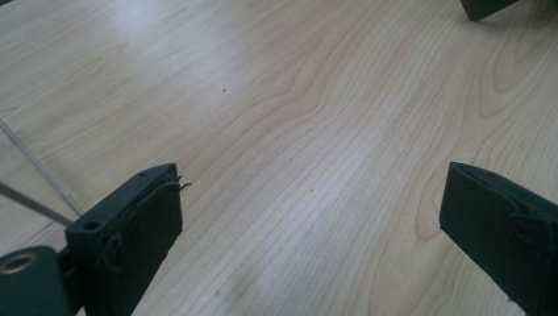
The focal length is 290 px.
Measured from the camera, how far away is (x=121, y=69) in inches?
9.31

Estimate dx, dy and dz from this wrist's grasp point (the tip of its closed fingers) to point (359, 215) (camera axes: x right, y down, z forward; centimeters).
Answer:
(3.3, 2.3, 3.7)

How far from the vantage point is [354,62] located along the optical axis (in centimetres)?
22.1

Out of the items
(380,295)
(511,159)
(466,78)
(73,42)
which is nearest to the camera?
(380,295)

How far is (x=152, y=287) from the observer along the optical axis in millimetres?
137

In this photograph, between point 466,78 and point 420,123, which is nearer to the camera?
point 420,123

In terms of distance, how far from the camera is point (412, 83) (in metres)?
0.203

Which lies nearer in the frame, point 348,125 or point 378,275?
point 378,275

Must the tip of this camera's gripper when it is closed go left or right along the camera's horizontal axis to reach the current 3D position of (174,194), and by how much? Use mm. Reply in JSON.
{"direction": "left", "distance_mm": 40}

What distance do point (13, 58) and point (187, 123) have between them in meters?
0.198

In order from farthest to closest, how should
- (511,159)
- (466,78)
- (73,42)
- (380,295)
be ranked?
1. (73,42)
2. (466,78)
3. (511,159)
4. (380,295)

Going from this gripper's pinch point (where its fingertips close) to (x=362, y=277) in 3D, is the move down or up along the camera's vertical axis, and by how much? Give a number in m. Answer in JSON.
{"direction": "down", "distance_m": 0.048}

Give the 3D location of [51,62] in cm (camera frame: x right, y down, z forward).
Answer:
(-20.0, -8.4, 24.9)

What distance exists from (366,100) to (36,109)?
0.246 meters

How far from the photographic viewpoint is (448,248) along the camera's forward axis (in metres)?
0.138

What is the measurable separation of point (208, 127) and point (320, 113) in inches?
2.99

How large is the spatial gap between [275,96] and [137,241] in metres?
0.155

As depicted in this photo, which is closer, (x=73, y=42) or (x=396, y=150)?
(x=396, y=150)

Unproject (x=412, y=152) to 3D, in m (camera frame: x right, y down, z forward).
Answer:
(0.080, -0.004, 0.171)

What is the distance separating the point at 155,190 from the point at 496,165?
17.8 centimetres

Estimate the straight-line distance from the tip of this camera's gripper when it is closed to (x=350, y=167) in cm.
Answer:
6.3

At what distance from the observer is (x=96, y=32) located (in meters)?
0.272

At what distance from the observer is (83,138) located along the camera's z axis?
0.640 ft

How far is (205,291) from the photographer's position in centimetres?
13.4

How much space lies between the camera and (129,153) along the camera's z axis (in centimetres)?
18.5

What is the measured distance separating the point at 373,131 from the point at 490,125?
0.073 m

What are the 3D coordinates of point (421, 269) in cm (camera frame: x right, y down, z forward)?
(6.7, 5.2, 13.3)
